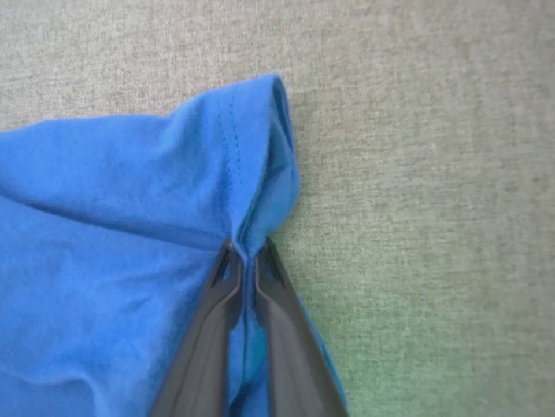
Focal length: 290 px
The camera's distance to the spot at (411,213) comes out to 3.9 inches.
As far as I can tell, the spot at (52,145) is 3.7 inches from the camera.
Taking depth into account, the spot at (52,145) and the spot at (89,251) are 1.6 inches apart.
